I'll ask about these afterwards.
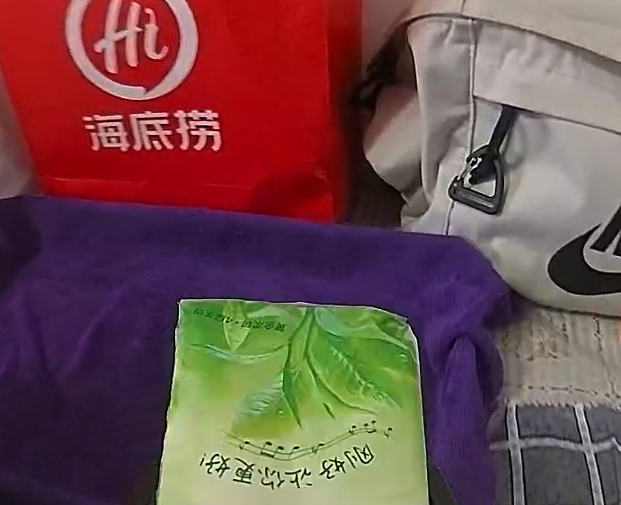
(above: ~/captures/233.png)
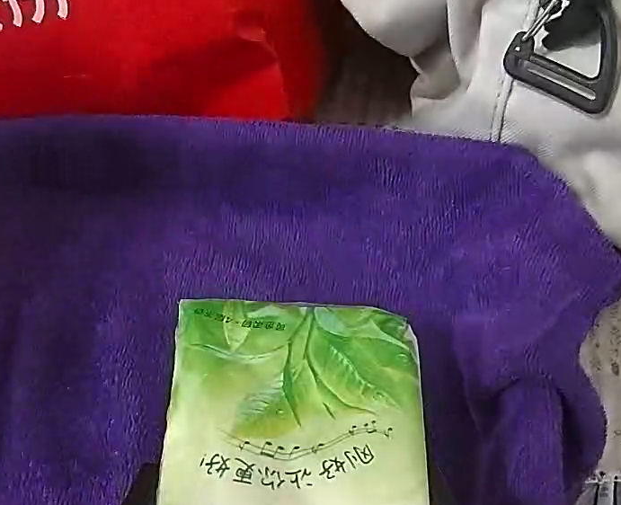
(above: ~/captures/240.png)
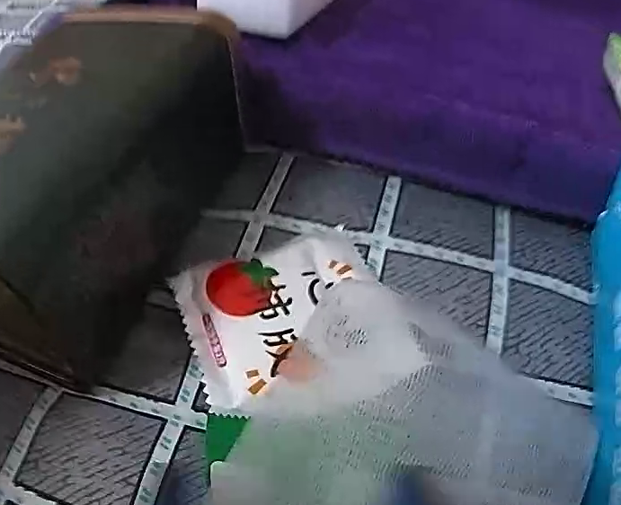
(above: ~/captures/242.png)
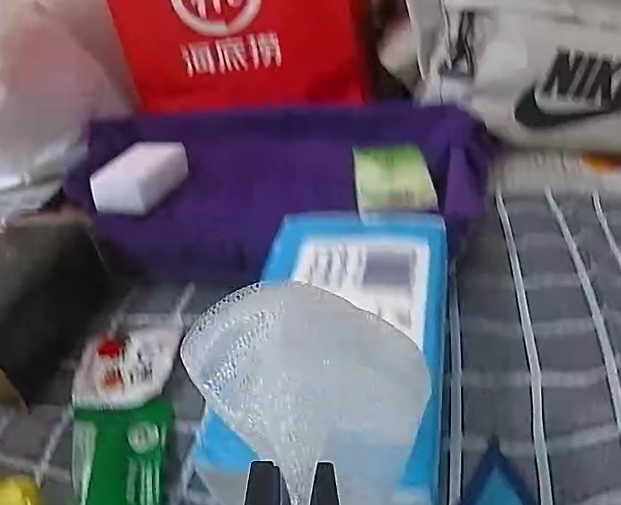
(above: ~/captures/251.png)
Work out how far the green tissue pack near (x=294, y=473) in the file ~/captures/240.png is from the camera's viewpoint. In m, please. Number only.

0.089

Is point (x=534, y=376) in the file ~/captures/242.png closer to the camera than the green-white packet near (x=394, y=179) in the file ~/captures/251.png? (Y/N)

Y

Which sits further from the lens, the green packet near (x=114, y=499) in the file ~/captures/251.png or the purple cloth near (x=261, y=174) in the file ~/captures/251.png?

purple cloth

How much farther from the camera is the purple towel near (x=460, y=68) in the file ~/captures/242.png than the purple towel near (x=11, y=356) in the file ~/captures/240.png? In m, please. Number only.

0.086

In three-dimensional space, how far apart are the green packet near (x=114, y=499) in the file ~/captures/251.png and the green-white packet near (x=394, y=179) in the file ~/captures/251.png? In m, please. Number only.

0.266

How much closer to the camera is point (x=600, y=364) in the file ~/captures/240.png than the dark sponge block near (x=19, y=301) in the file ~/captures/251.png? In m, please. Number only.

0.127

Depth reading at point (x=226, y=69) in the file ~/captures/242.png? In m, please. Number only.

0.180

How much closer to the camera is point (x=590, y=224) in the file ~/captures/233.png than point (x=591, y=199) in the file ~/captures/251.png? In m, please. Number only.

0.106

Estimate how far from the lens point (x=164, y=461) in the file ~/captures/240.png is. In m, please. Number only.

0.090

